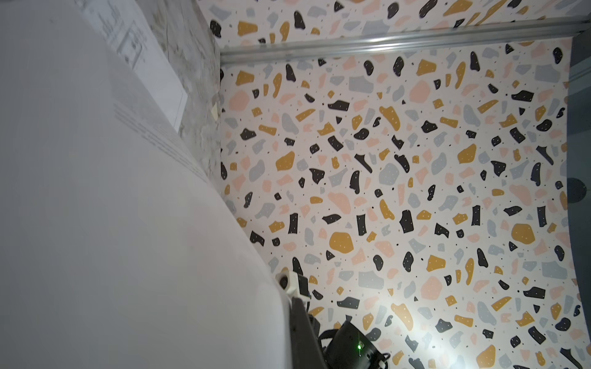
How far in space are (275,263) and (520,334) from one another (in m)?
0.677

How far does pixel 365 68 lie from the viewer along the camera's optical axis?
1.880 feet

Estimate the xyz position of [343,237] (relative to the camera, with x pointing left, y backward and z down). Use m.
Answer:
(-0.139, -0.559, 0.109)

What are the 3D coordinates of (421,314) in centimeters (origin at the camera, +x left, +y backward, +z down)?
(-34.7, -54.7, 29.9)

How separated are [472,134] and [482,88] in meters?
0.119

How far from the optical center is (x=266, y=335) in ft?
0.260

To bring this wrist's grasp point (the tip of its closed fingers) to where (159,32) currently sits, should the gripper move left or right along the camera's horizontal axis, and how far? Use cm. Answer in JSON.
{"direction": "left", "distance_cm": 18.5}

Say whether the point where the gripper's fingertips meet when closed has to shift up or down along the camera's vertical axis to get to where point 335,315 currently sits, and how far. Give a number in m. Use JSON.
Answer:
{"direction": "down", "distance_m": 0.246}

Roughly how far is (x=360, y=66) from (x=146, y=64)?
0.522 metres

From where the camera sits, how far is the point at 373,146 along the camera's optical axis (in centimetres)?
57.2

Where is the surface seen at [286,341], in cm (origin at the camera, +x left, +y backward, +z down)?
(0.2, -6.7, 4.5)

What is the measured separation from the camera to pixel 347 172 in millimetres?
568

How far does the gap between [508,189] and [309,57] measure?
25.54 inches

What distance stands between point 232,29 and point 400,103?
473mm

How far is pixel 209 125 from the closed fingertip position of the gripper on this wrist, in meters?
0.425

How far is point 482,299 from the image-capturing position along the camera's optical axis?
552 mm

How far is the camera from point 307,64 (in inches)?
22.72

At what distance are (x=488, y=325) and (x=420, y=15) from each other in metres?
0.763

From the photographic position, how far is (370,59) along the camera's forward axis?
57.2 cm

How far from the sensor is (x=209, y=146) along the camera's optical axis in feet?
1.410

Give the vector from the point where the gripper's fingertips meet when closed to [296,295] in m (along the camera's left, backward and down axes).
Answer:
(-0.008, -0.208, 0.088)

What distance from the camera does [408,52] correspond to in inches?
22.35
